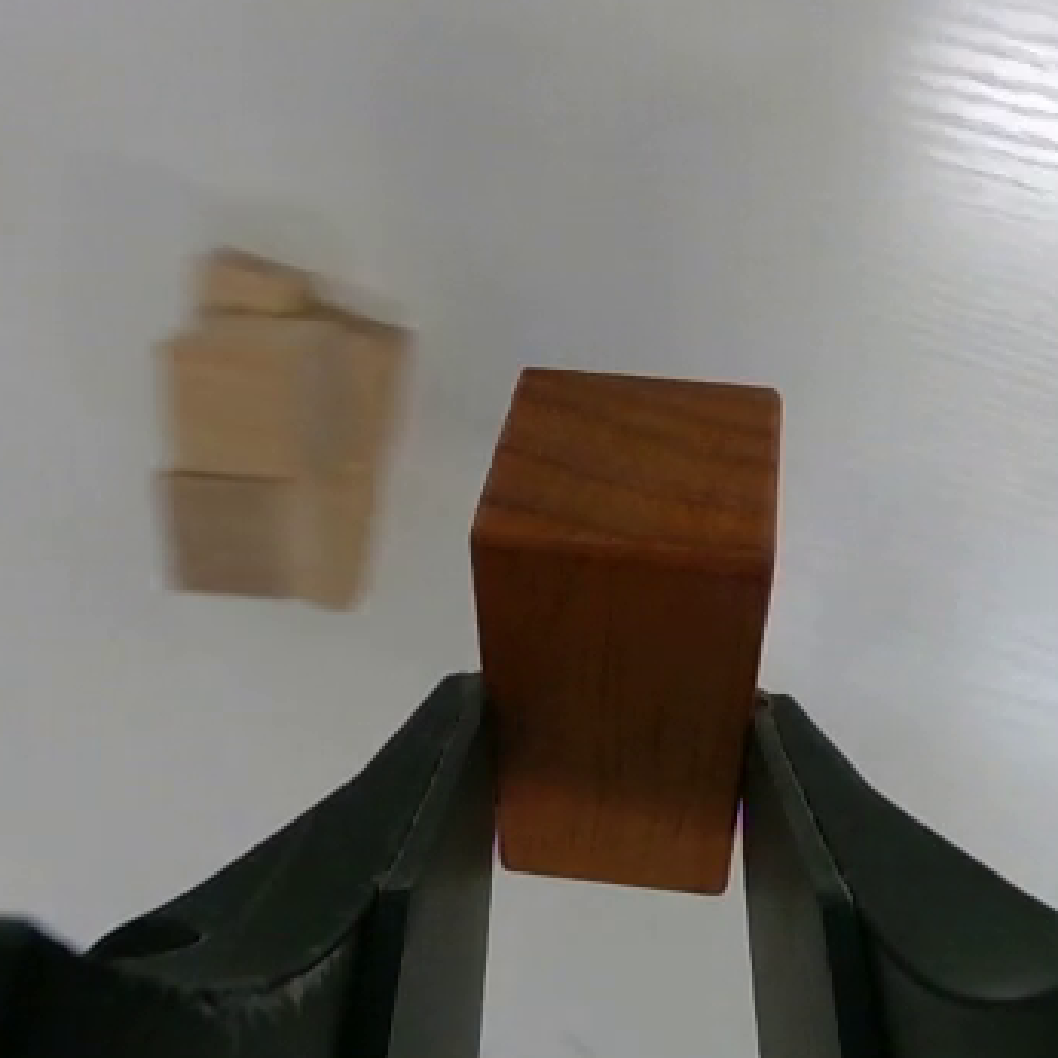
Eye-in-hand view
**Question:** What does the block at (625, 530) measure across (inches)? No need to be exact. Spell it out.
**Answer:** one inch

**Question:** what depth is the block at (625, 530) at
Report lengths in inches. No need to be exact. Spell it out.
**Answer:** five inches

